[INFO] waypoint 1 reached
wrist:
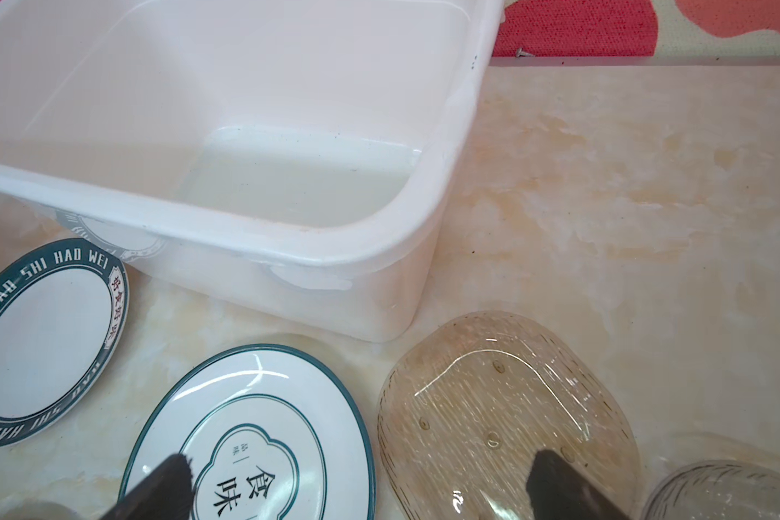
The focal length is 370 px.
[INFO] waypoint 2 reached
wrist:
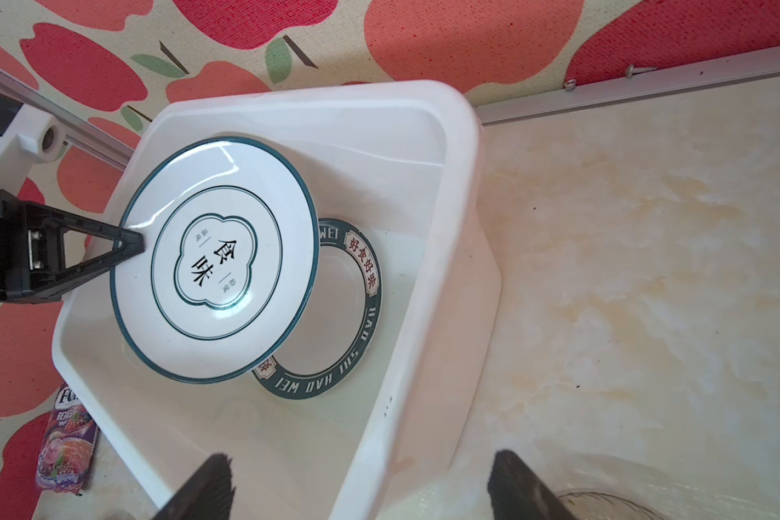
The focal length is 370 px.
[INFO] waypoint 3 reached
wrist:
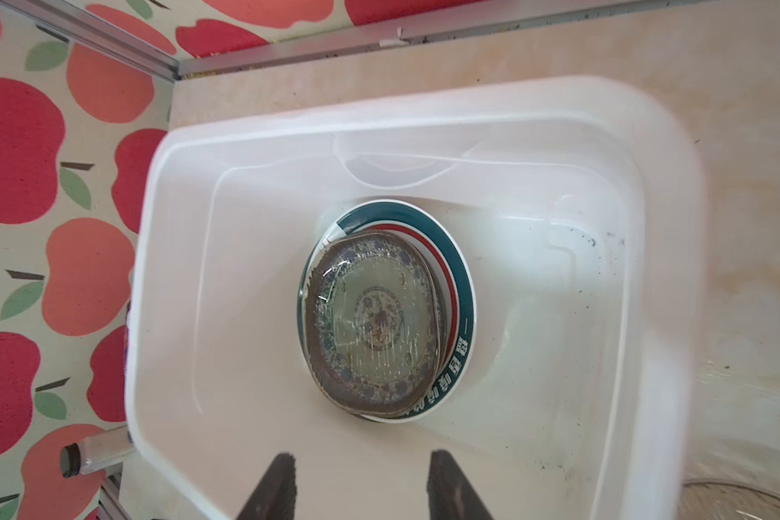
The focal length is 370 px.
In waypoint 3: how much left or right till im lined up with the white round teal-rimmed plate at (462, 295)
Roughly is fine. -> Right by 82mm
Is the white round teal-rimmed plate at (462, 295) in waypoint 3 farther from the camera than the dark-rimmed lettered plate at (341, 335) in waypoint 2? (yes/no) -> No
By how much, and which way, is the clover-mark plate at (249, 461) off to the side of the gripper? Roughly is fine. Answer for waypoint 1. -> Left by 78mm
